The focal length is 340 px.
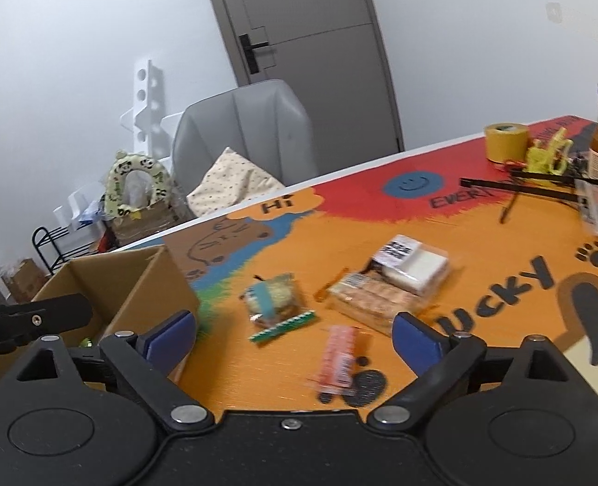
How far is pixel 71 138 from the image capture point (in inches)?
67.50

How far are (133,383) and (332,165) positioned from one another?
2.105 metres

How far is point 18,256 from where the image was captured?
200.9 cm

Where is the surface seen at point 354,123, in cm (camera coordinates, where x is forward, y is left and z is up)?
(197.8, -33.5, 71.5)

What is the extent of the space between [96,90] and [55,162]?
553 millimetres

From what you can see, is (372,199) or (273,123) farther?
(273,123)

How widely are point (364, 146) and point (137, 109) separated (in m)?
1.360

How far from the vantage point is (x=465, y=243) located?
350 mm

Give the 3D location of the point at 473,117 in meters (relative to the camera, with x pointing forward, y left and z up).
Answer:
(1.162, -0.683, 0.482)

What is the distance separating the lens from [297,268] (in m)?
0.398

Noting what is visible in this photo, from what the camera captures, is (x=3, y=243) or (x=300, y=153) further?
(x=3, y=243)

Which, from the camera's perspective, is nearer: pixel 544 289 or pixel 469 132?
pixel 544 289

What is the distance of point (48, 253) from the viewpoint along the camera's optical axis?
2.012 m

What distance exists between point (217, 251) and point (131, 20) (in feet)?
5.849

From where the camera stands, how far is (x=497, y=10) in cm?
73.9

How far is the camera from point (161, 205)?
169.1 cm

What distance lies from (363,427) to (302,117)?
3.342ft

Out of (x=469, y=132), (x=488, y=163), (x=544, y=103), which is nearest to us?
(x=488, y=163)

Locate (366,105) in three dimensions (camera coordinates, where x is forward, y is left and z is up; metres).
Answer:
(1.928, -0.406, 0.820)

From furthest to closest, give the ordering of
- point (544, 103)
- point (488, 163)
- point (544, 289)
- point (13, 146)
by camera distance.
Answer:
point (13, 146), point (544, 103), point (488, 163), point (544, 289)

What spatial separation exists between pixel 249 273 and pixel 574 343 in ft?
1.165

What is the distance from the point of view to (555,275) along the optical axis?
0.874 feet

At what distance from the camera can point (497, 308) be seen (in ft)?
0.866
